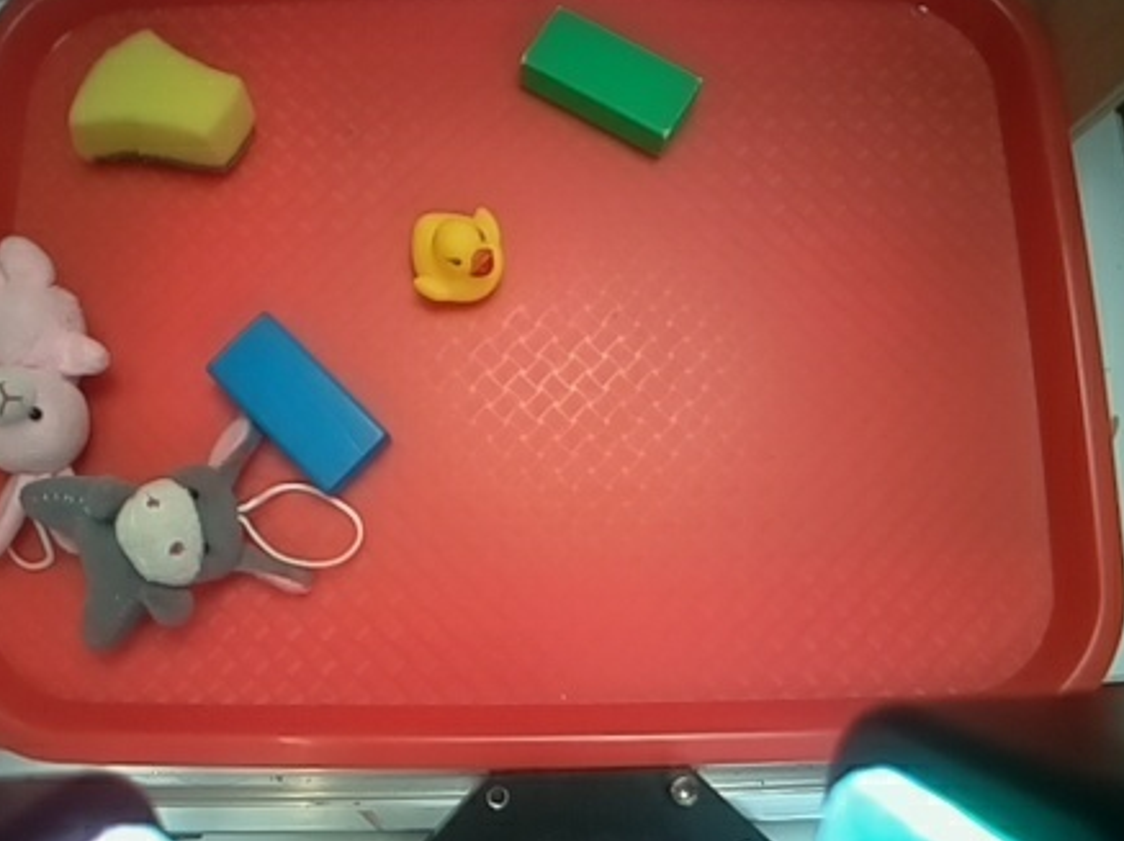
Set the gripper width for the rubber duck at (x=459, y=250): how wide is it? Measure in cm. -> about 3.0 centimetres
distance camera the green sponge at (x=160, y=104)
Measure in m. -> about 0.279 metres
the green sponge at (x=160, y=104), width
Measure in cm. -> about 3.9 centimetres
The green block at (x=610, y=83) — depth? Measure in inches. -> about 11.5 inches
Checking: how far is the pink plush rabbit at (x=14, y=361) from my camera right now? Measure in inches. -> about 10.3 inches
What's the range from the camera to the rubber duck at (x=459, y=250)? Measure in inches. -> about 11.0 inches
